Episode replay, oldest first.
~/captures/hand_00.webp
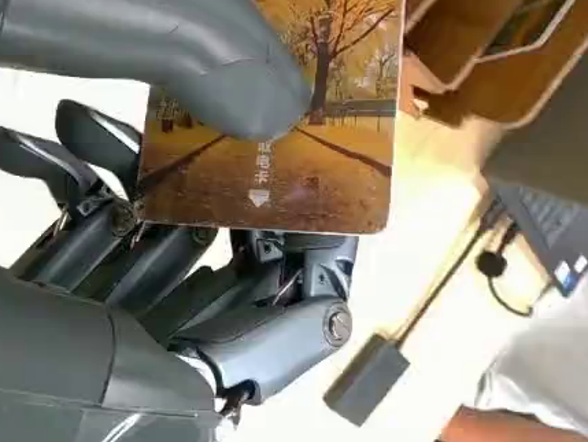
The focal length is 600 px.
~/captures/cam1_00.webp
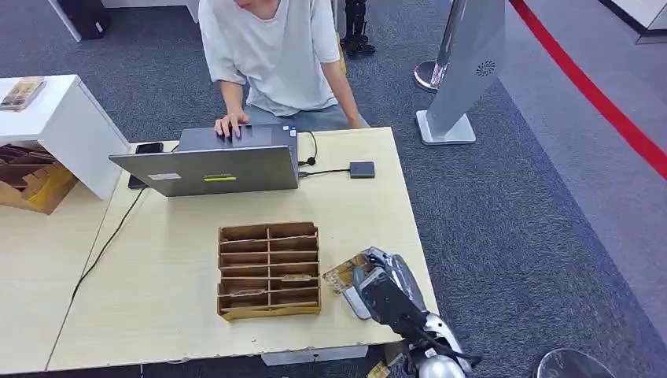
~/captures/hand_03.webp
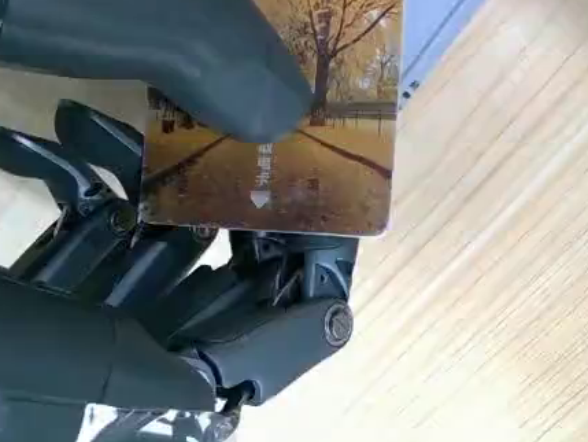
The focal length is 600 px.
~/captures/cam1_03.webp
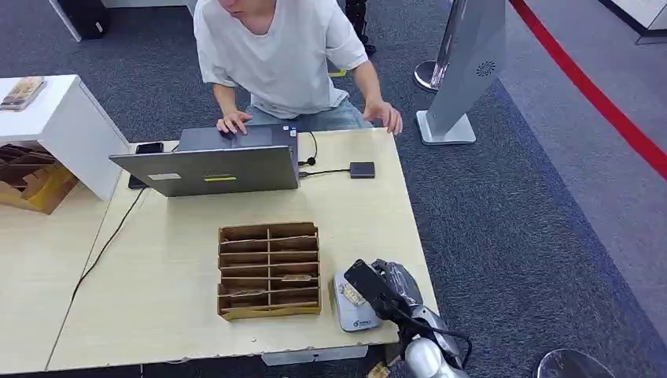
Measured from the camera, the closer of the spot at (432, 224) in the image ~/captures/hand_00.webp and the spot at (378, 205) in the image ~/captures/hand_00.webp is the spot at (378, 205) in the image ~/captures/hand_00.webp.
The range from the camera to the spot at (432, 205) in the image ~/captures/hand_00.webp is 45.4 centimeters.
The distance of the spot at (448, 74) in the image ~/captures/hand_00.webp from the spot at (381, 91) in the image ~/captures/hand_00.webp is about 12.8 centimeters.
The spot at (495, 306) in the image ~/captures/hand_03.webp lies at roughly 23.7 centimeters from the camera.
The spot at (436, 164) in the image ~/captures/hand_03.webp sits 20.2 centimeters from the camera.
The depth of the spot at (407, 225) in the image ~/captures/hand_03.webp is 21.2 centimeters.
